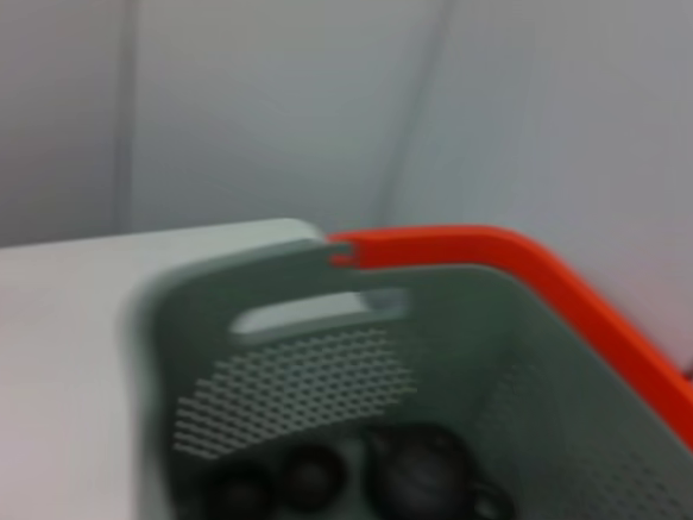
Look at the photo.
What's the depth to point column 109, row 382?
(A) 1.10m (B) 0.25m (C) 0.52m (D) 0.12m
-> (C) 0.52m
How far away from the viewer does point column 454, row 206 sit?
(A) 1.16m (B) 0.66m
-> (B) 0.66m
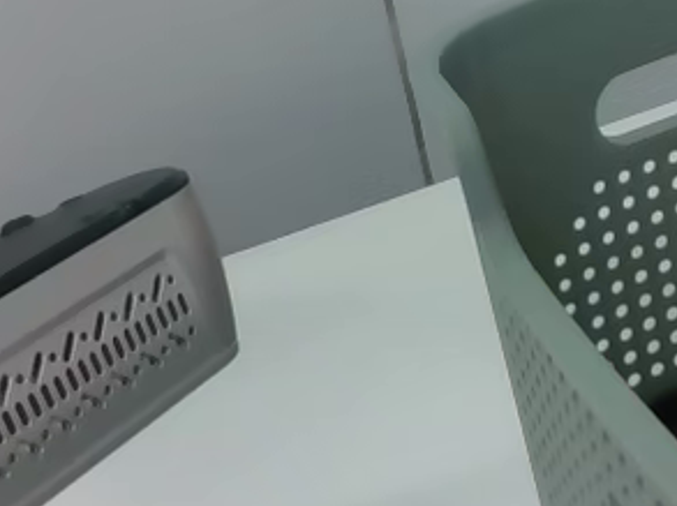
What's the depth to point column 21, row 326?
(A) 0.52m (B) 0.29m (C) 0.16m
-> (B) 0.29m
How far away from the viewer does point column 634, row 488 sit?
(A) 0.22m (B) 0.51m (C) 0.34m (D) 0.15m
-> (C) 0.34m
